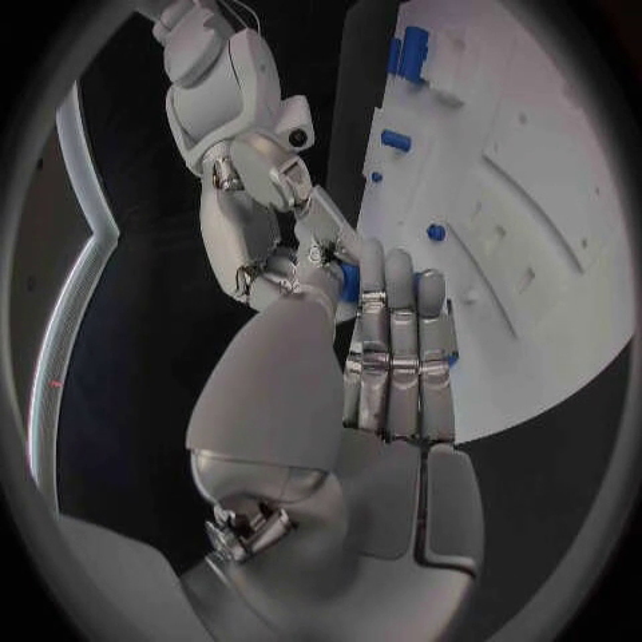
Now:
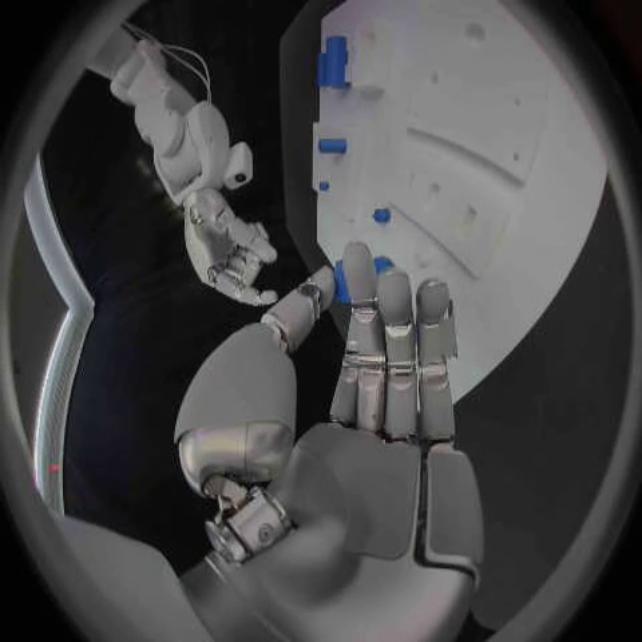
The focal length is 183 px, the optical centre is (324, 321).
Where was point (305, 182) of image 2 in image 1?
[355, 166]
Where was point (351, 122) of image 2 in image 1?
[418, 122]
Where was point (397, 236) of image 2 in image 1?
[448, 260]
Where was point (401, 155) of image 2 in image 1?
[470, 181]
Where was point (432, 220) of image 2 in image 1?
[489, 261]
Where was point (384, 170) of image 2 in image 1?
[448, 187]
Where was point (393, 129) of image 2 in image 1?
[466, 148]
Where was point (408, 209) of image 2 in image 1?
[466, 239]
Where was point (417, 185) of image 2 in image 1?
[482, 219]
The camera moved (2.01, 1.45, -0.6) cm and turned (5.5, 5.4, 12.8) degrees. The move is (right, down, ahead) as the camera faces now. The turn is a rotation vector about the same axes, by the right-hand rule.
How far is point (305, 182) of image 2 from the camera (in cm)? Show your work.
Same point in image 1: (355, 166)
Lens distortion: too large to triangulate
Depth ≈ 41.0 cm
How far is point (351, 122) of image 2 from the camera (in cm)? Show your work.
Same point in image 1: (418, 122)
Lens distortion: too large to triangulate
Depth ≈ 19.0 cm
